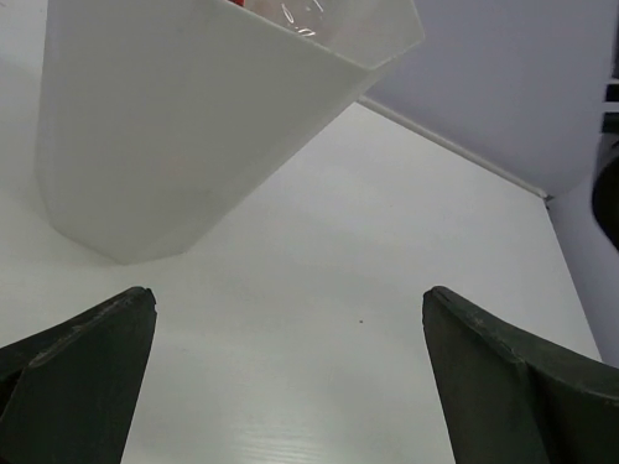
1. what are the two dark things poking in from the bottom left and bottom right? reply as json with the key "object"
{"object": "gripper fingers"}
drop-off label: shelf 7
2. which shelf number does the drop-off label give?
shelf 7
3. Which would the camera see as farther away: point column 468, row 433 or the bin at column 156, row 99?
the bin at column 156, row 99
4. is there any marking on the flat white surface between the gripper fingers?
yes, there's a tiny dark speck on the otherwise plain white surface.
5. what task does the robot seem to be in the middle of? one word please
picking
